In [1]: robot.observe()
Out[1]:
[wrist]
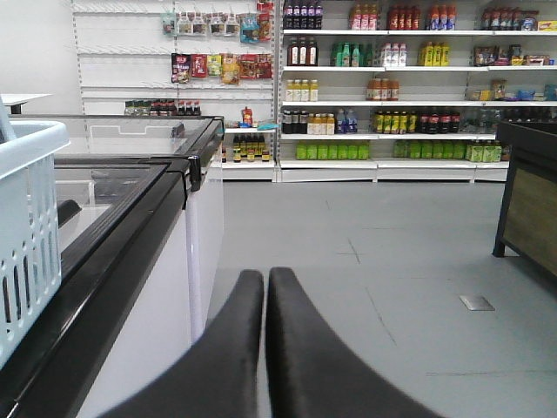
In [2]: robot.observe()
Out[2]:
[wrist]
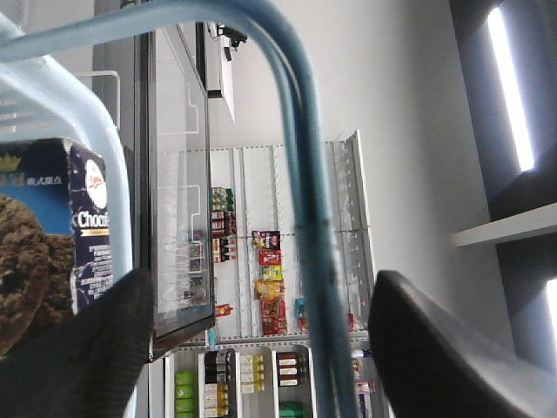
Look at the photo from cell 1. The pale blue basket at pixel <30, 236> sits 0.3 metres from the camera.
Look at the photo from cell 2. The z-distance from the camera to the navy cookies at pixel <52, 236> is 0.2 metres.
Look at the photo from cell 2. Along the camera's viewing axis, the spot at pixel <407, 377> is 0.1 metres out.
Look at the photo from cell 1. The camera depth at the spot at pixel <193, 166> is 1.0 metres.
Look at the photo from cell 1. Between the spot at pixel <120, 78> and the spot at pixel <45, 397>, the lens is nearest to the spot at pixel <45, 397>.
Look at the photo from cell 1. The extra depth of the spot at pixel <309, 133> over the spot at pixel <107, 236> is 3.5 metres.
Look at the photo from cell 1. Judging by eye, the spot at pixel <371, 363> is 1.6 metres from the camera.
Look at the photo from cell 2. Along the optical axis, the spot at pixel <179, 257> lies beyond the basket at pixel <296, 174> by 1.0 metres.
